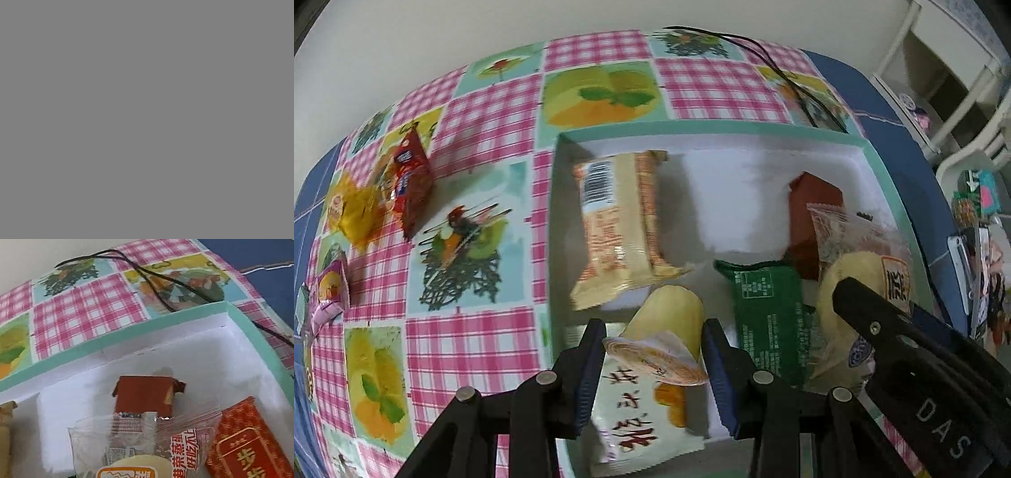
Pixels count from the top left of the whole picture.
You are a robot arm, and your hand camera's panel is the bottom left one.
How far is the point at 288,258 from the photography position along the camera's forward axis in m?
0.344

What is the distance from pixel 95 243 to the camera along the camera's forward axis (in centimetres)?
39.9

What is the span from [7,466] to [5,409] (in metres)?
0.050

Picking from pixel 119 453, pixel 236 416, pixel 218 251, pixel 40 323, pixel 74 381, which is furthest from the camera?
pixel 218 251

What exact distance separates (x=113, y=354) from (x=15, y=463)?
0.132m

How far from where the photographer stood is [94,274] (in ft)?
1.144

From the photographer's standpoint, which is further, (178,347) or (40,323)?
(40,323)

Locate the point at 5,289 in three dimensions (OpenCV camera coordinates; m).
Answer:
(-0.233, -0.133, 0.387)

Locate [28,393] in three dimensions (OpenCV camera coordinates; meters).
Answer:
(-0.115, 0.030, 0.231)

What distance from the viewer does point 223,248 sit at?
0.360 m

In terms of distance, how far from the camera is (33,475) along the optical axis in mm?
181

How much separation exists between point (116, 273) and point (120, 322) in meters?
0.104

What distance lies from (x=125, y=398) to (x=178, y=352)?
7.6cm

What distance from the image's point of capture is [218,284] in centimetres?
29.5

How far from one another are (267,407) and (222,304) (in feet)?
0.331

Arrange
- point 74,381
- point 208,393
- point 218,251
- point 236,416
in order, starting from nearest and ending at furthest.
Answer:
point 236,416
point 208,393
point 74,381
point 218,251

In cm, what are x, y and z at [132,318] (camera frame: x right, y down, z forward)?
(-1.5, -4.3, 27.4)

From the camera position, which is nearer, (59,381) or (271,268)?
(59,381)

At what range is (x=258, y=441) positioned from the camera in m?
0.160

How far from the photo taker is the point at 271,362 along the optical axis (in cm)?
19.0

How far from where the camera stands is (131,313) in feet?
0.920

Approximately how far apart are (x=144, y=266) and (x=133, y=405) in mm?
232

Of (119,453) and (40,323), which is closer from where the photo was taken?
(119,453)
